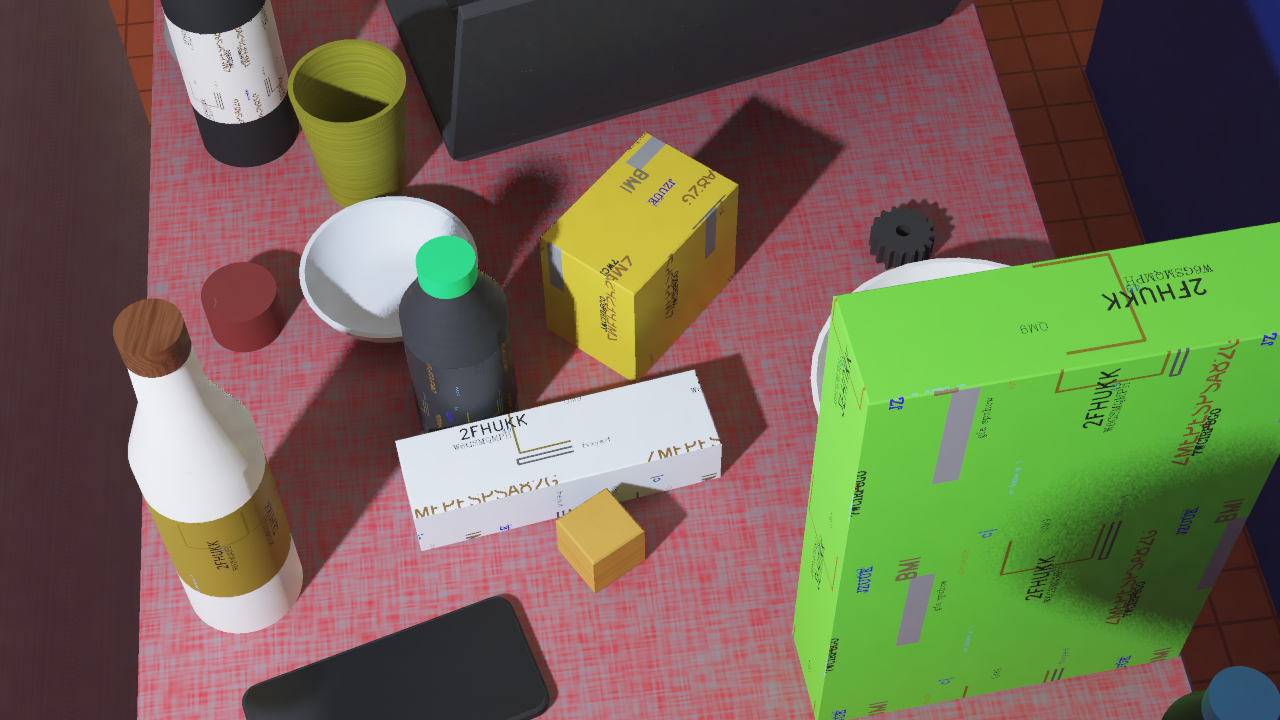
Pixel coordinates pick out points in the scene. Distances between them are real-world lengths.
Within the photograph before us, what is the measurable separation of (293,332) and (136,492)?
0.703 metres

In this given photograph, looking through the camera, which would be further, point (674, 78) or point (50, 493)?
point (50, 493)

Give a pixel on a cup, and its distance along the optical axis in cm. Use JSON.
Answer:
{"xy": [353, 96], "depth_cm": 113.7}

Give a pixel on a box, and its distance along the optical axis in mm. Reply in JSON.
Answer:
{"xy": [639, 256], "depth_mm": 1019}

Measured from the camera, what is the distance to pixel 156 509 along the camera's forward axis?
89.7cm

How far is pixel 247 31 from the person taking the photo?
108.3cm

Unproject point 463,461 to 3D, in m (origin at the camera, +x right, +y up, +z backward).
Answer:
(-0.093, -0.053, -1.005)

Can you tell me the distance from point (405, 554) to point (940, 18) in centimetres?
49.6

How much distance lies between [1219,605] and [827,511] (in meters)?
1.036

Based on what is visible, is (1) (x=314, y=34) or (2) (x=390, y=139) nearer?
(2) (x=390, y=139)

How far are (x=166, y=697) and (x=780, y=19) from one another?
515mm

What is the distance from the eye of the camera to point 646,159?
1.058 meters

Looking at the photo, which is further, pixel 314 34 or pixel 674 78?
pixel 314 34

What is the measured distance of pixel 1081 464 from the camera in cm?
78.6

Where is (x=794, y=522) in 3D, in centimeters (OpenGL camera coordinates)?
(8.3, -8.7, -102.3)

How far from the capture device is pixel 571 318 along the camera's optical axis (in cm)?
106.9

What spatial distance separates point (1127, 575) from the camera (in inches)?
34.76

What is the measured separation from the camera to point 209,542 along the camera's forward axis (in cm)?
91.0

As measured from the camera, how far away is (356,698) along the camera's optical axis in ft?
3.147
